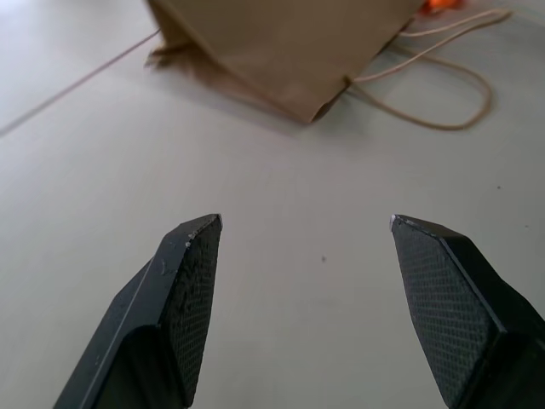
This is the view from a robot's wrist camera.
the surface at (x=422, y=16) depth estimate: 32 cm
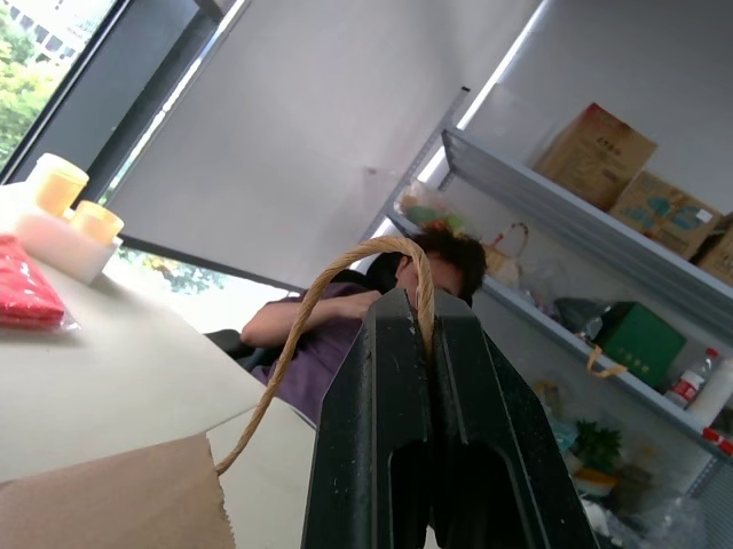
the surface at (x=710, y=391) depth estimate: 141 cm
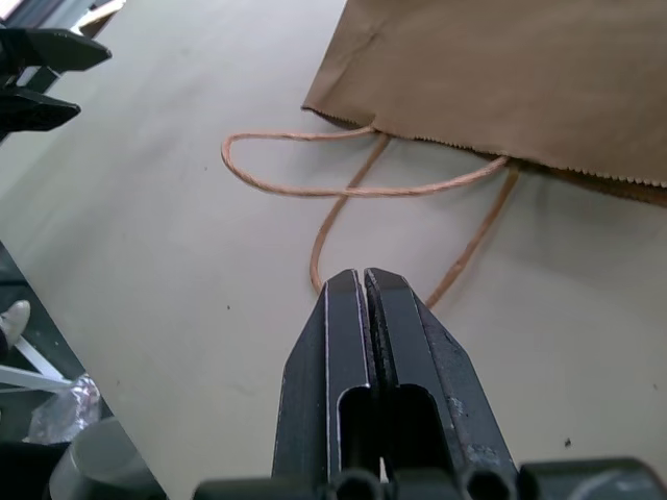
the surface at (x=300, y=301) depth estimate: 18 cm
